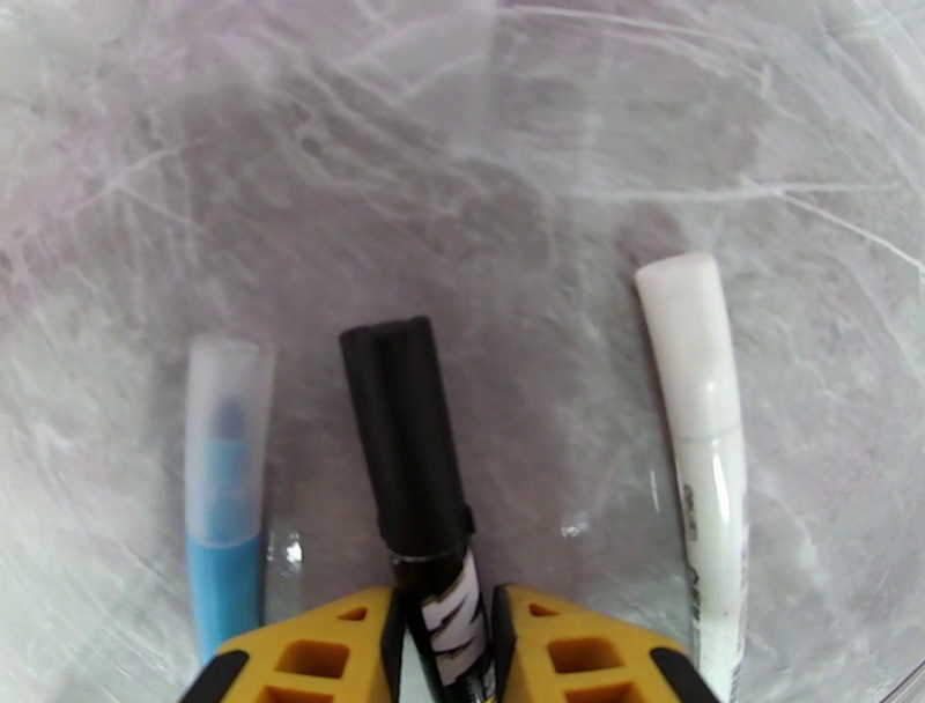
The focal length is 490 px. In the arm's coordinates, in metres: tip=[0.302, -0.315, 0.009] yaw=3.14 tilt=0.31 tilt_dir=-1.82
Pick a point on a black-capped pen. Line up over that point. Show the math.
Black-capped pen: at (453, 631)
Spot straight below the gripper: (463, 601)
Offset right in the picture ≈ -0.002 m
Offset up in the picture ≈ 0.001 m
Picture right, in the arm's axes = (cos(yaw), sin(yaw)) = (cos(3.14), sin(3.14)) = (-1.000, 0.002)
Picture up, in the arm's axes = (-sin(yaw), cos(yaw)) = (-0.002, -1.000)
Move = offset right × picture right + offset up × picture up = -0.002 × (-1.000, 0.002) + 0.001 × (-0.002, -1.000) = (0.002, -0.001) m
Goal = tip + move = (0.302, -0.315) + (0.002, -0.001) = (0.304, -0.316) m
Distance to move = √(0.002² + (-0.001)²) = 0.002 m
Lined up before the move (within 0.02 m)? 0.002 < 0.02, so yes
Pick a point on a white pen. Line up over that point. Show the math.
White pen: at (708, 463)
Spot straight below the gripper: (463, 601)
Offset right in the picture ≈ 0.045 m
Offset up in the picture ≈ 0.031 m
Picture right, in the arm's axes = (cos(yaw), sin(yaw)) = (cos(3.14), sin(3.14)) = (-1.000, 0.002)
Picture up, in the arm's axes = (-sin(yaw), cos(yaw)) = (-0.002, -1.000)
Move = offset right × picture right + offset up × picture up = 0.045 × (-1.000, 0.002) + 0.031 × (-0.002, -1.000) = (-0.045, -0.031) m
Goal = tip + move = (0.302, -0.315) + (-0.045, -0.031) = (0.257, -0.346) m
Distance to move = √((-0.045)² + (-0.031)²) = 0.055 m
Lined up before the move (within 0.02 m)? 0.055 ≥ 0.02, so no
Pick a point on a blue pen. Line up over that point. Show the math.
Blue pen: at (226, 509)
Spot straight below the gripper: (463, 601)
Offset right in the picture ≈ -0.043 m
Offset up in the picture ≈ 0.024 m
Picture right, in the arm's axes = (cos(yaw), sin(yaw)) = (cos(3.14), sin(3.14)) = (-1.000, 0.002)
Picture up, in the arm's axes = (-sin(yaw), cos(yaw)) = (-0.002, -1.000)
Move = offset right × picture right + offset up × picture up = -0.043 × (-1.000, 0.002) + 0.024 × (-0.002, -1.000) = (0.043, -0.024) m
Goal = tip + move = (0.302, -0.315) + (0.043, -0.024) = (0.345, -0.339) m
Distance to move = √(0.043² + (-0.024)²) = 0.049 m
Lined up before the move (within 0.02 m)? 0.049 ≥ 0.02, so no
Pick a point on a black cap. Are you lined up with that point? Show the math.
Black cap: at (405, 427)
Spot straight below the gripper: (463, 601)
Offset right in the picture ≈ -0.010 m
Offset up in the picture ≈ 0.042 m
Picture right, in the arm's axes = (cos(yaw), sin(yaw)) = (cos(3.14), sin(3.14)) = (-1.000, 0.002)
Picture up, in the arm's axes = (-sin(yaw), cos(yaw)) = (-0.002, -1.000)
Move = offset right × picture right + offset up × picture up = -0.010 × (-1.000, 0.002) + 0.042 × (-0.002, -1.000) = (0.010, -0.042) m
Goal = tip + move = (0.302, -0.315) + (0.010, -0.042) = (0.312, -0.357) m
Distance to move = √(0.010² + (-0.042)²) = 0.043 m
Lined up (within 0.02 m)? 0.043 ≥ 0.02, so no
